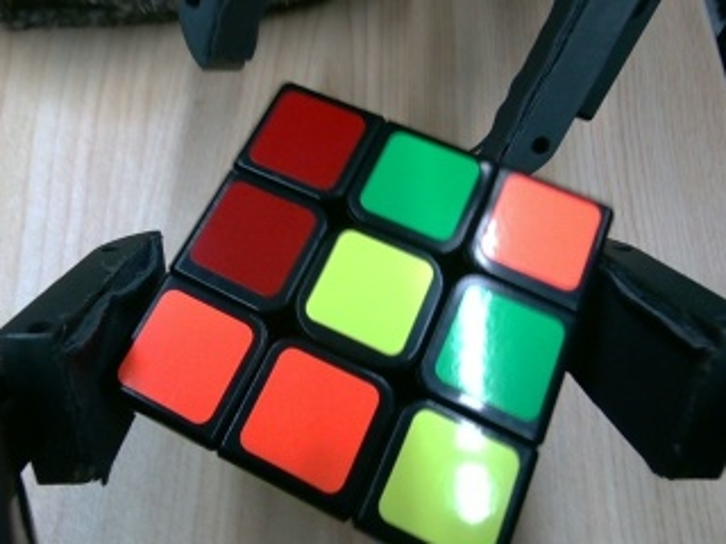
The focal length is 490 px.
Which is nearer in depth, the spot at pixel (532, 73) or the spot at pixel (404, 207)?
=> the spot at pixel (404, 207)
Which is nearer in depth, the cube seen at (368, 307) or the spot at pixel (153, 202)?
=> the cube seen at (368, 307)
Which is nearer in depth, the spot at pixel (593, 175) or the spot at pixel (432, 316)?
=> the spot at pixel (432, 316)
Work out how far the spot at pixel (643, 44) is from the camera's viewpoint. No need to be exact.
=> roughly 16 cm
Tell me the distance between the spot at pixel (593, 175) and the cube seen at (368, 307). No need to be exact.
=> roughly 11 cm
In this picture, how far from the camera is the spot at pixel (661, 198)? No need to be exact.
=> roughly 14 cm
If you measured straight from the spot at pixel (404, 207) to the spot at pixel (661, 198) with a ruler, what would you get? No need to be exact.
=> roughly 11 cm
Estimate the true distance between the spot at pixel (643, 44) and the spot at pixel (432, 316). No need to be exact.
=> roughly 15 cm
